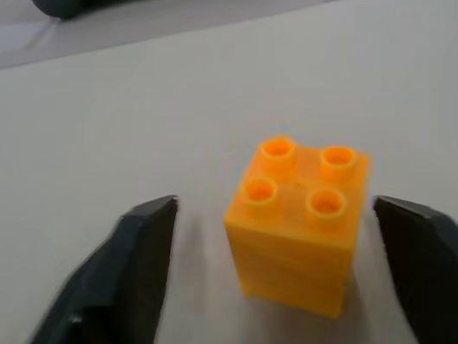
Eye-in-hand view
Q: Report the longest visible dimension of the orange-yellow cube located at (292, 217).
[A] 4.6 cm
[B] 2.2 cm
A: [A]
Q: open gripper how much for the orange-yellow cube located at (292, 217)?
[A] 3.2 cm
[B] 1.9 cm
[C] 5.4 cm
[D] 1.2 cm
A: [A]
